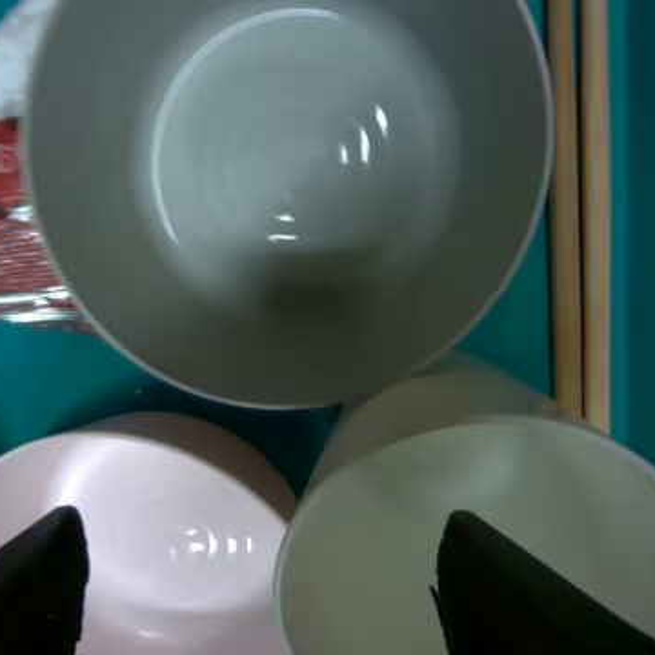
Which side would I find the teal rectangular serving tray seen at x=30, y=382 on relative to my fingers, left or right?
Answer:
left
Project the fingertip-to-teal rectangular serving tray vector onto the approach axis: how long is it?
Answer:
about 4.3 inches
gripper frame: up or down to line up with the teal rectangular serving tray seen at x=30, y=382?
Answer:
down
